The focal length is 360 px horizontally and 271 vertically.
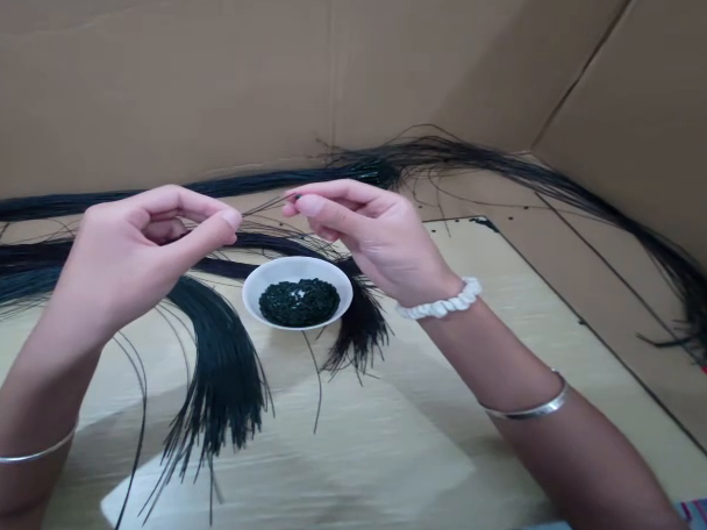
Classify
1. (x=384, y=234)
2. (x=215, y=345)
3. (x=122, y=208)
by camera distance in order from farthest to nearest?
(x=215, y=345)
(x=384, y=234)
(x=122, y=208)

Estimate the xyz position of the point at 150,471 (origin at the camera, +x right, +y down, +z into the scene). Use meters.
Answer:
(-0.173, 0.232, 0.313)

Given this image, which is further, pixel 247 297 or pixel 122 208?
pixel 247 297

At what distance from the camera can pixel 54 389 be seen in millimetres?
176

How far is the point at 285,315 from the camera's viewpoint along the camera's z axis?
1.351 ft

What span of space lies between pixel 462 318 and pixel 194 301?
30.4 centimetres

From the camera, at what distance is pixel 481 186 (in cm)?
61.8

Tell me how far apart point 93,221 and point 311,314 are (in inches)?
11.28

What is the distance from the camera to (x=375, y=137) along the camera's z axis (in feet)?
1.857

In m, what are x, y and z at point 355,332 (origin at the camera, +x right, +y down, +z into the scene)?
(-0.001, 0.096, 0.418)

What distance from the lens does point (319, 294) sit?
436 mm

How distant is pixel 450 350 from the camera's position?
275 mm

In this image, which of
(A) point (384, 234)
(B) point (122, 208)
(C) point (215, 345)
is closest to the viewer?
(B) point (122, 208)

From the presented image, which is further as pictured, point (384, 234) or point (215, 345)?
point (215, 345)

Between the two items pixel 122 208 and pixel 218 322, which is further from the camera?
pixel 218 322

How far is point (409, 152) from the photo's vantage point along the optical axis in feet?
1.974

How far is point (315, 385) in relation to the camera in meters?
0.377

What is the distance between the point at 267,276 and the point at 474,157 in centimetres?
46.8

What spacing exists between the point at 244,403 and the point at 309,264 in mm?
202

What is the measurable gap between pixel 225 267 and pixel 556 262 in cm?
42.4

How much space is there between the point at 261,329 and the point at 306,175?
1.113 feet

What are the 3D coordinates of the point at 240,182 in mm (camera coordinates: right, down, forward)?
(-189, -182, 574)

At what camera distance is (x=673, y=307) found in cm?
48.2
